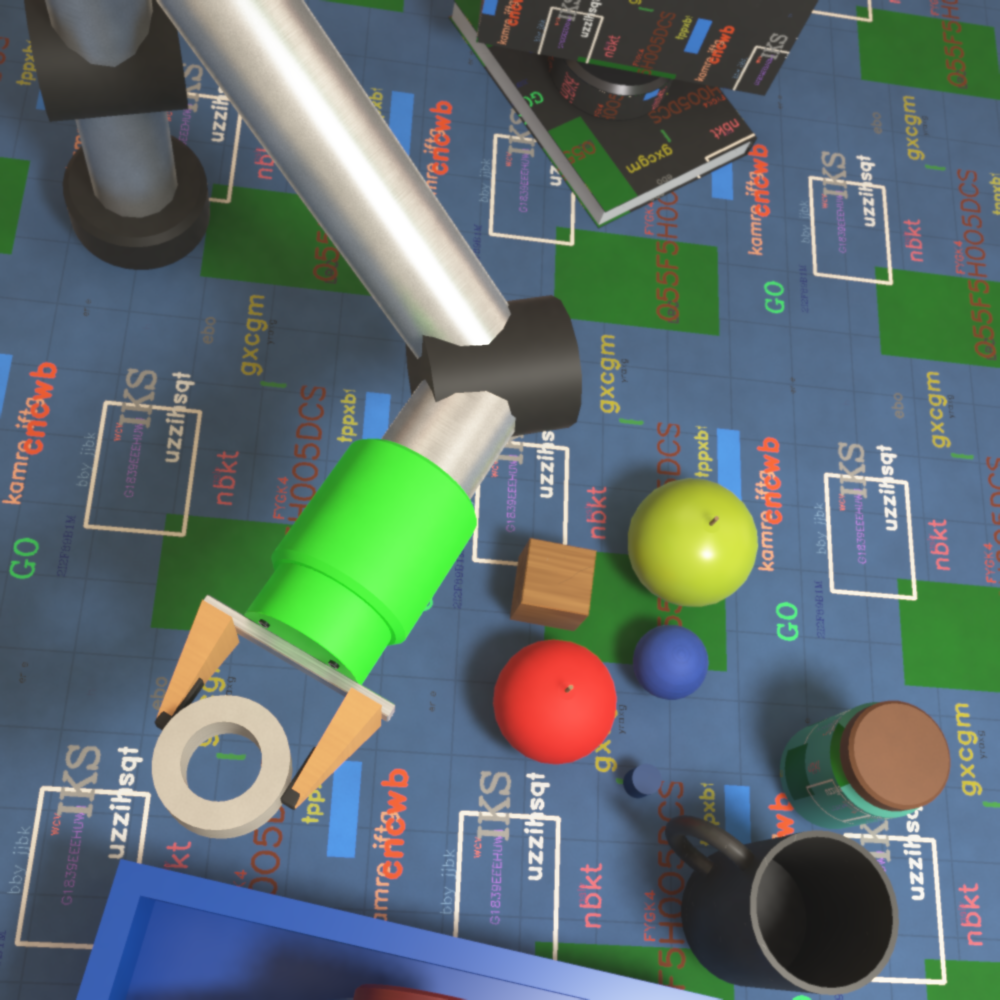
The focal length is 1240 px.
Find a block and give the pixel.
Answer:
(553, 585)

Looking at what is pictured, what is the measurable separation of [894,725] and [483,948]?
0.237 metres

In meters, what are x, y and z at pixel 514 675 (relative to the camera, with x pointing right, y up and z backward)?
(0.008, -0.094, -0.661)

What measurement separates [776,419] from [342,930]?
1.370 ft

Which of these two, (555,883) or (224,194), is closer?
(555,883)

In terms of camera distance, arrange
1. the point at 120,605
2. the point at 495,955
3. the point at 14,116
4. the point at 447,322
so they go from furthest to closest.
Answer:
the point at 14,116
the point at 120,605
the point at 495,955
the point at 447,322

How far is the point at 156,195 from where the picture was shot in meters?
0.720

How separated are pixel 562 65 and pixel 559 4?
0.058 meters

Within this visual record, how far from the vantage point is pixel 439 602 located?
720mm

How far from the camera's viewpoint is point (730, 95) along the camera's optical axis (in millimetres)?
878

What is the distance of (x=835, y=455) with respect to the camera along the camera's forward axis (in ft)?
2.607

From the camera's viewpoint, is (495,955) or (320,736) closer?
(495,955)

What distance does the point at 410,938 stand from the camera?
0.586 metres

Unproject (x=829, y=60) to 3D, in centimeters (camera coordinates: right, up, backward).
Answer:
(24.1, 32.1, -90.3)

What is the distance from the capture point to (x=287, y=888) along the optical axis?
65.5 centimetres

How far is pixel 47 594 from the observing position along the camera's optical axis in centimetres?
68.6

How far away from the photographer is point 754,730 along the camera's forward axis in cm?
72.5

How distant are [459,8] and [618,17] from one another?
5.36 inches
